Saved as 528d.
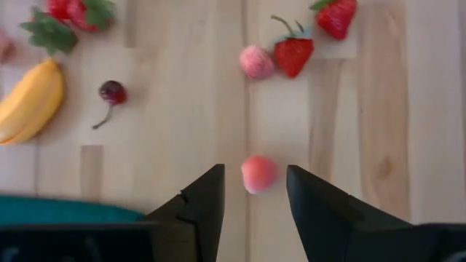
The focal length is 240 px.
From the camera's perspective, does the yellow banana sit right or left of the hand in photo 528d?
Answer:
Left
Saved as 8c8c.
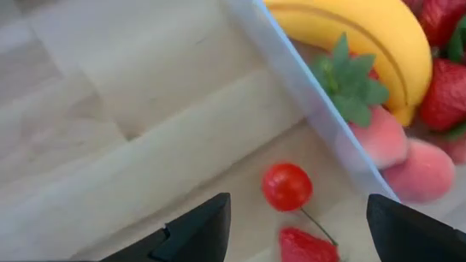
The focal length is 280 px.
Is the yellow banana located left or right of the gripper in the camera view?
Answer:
Right
